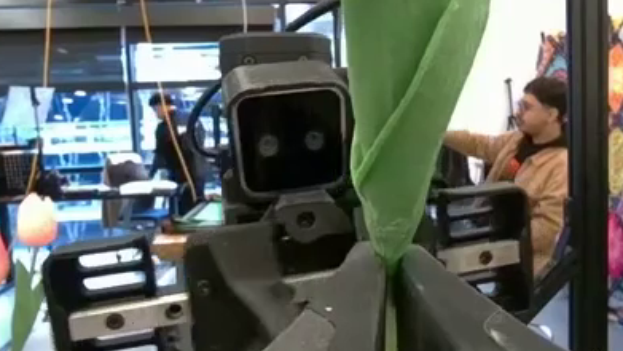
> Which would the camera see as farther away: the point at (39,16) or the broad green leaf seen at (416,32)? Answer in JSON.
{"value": "point at (39,16)"}
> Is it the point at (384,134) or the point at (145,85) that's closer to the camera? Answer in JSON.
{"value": "point at (384,134)"}
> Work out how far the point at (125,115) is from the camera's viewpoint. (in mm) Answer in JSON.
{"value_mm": 4342}
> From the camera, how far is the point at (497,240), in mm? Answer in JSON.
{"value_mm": 207}
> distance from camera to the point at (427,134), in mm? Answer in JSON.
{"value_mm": 101}
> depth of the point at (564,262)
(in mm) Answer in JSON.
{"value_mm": 588}
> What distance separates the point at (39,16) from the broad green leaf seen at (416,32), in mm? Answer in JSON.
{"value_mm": 4903}
